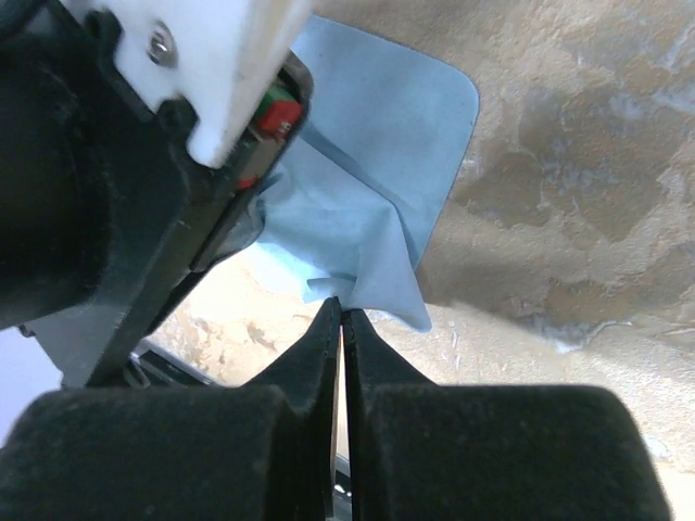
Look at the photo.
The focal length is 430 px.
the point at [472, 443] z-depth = 1.2 inches.
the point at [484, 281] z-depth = 5.5 inches.
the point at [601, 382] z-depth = 5.2 inches.
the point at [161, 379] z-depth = 14.4 inches.
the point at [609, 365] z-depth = 5.0 inches.
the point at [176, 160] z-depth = 2.5 inches.
